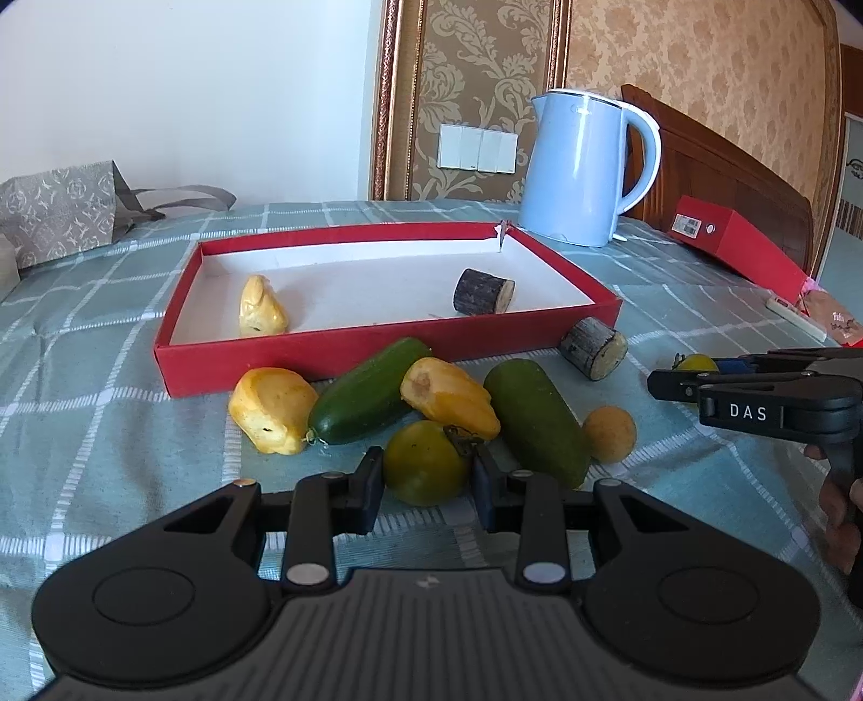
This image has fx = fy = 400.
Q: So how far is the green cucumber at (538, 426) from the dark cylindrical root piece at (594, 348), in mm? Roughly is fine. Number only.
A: 95
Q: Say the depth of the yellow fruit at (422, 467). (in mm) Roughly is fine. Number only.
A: 134
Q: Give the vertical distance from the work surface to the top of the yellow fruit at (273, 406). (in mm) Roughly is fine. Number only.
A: 28
